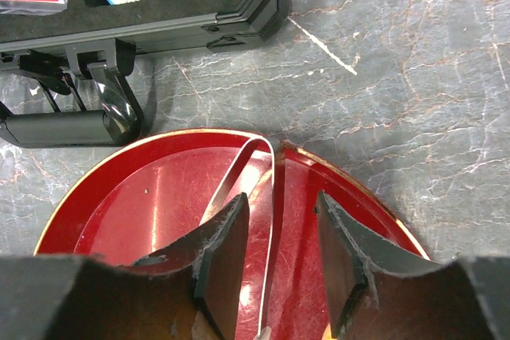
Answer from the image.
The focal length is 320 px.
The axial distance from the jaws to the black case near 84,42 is 8.5 centimetres.
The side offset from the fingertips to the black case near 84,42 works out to 11.3 centimetres to the left.
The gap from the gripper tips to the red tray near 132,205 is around 13.7 centimetres.
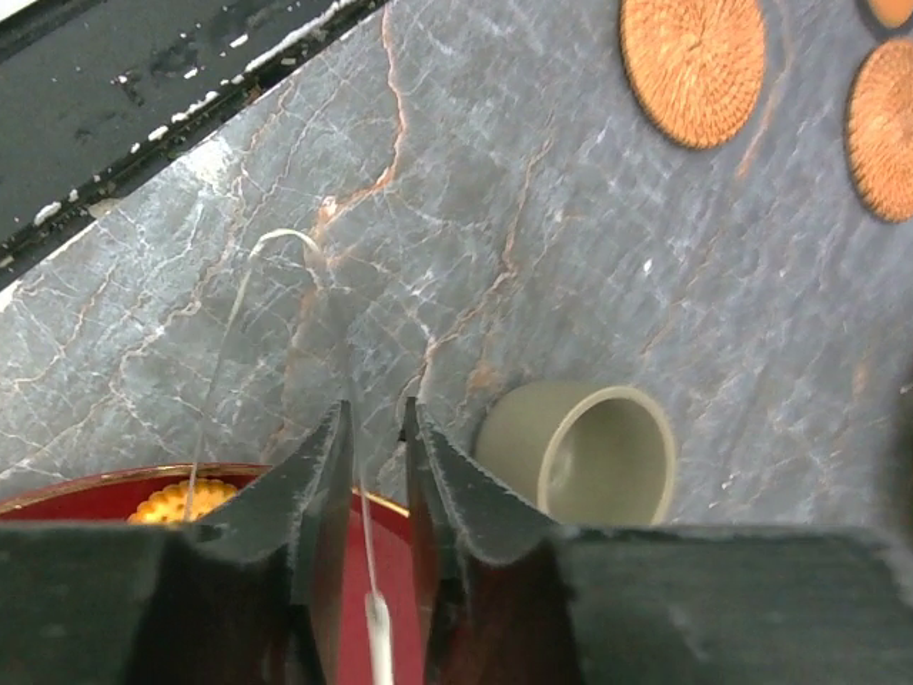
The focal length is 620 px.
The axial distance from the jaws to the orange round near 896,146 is 24.8 centimetres.
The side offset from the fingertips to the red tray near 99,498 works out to 7.9 centimetres to the left.
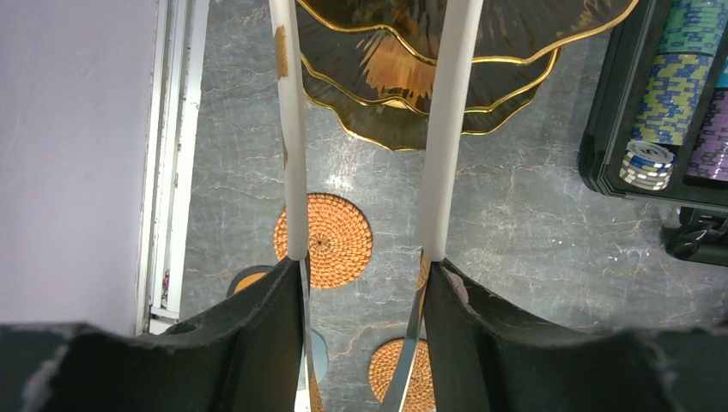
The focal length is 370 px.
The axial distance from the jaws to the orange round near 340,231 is 15.0 centimetres.
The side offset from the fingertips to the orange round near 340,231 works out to 2.8 centimetres to the left.
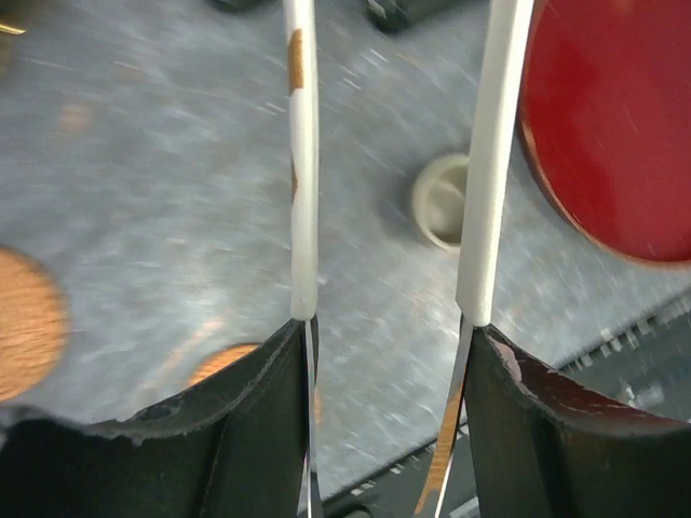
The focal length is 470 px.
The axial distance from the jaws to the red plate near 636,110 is 28.8 centimetres.
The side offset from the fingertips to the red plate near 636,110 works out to 22.3 centimetres to the right.
